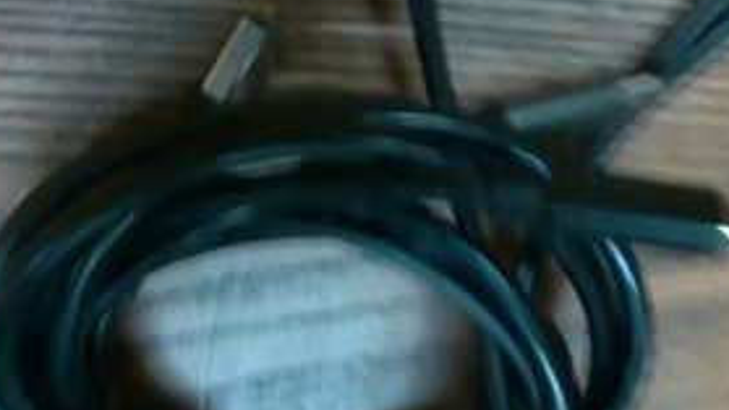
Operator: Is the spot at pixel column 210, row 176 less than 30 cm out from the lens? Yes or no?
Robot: yes
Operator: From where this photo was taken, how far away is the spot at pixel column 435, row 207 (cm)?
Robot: around 14.8 cm
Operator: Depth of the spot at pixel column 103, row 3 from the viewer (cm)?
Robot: around 14.3 cm
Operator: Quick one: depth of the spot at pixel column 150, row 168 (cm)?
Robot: around 14.6 cm
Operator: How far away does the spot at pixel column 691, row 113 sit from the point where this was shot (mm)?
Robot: around 148 mm
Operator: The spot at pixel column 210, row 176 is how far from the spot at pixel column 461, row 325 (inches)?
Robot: around 2.1 in
